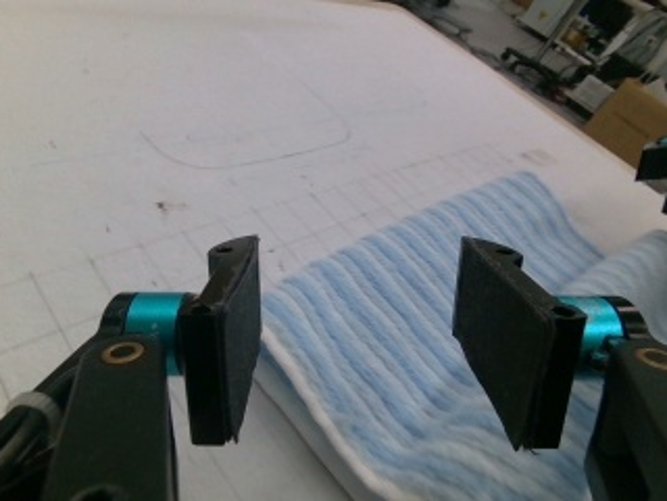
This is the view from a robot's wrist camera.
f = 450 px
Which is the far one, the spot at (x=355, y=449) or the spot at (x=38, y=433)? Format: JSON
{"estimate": "spot at (x=355, y=449)"}

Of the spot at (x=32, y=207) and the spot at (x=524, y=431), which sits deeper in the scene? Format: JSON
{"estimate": "spot at (x=32, y=207)"}

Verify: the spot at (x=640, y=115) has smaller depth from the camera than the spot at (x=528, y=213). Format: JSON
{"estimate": false}

